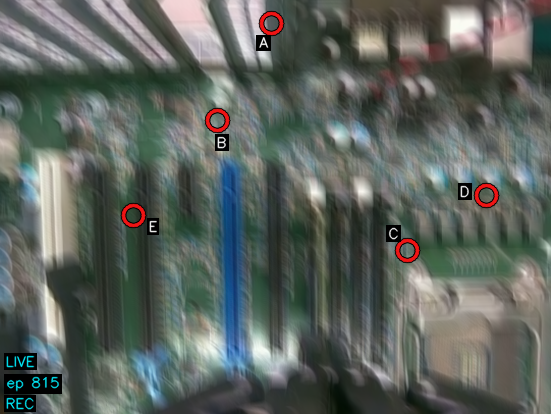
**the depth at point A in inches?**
5.4

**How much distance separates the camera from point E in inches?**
7.8

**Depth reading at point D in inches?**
7.5

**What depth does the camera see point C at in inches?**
7.6

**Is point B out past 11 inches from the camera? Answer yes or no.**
no

